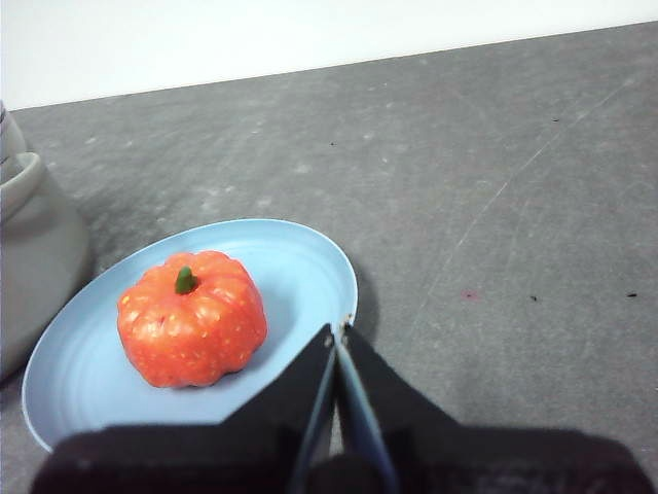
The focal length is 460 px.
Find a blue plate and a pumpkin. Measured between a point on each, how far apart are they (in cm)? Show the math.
Blue plate: pixel (80, 385), depth: about 28.1 cm
Pumpkin: pixel (190, 321), depth: about 23.6 cm
Gap in the image plane: about 9.2 cm
Depth gap = 28.1 - 23.6 = 4.5 cm
Distance = sqrt(gap in the image plane^2 + depth gap^2) = sqrt(9.2^2 + 4.5^2) = 10.2 cm
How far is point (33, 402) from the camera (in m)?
0.252
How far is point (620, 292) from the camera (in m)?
0.268
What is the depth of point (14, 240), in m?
0.266
